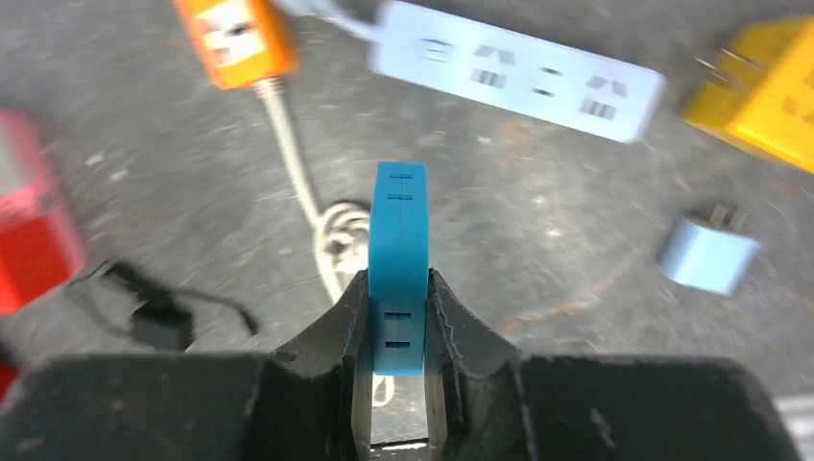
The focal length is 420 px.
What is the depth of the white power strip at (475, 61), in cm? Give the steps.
Actual span ≈ 17.5 cm
Edges: (376, 34), (653, 110)
Span in the image = √((653 - 376)² + (110 - 34)²) = 287 px
Distance from the camera = focal length · actual span / span in the image = 420 · 17.5 / 287 = 25.6 cm
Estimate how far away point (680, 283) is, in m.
0.31
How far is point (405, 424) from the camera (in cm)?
40.8
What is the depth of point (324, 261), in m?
0.33
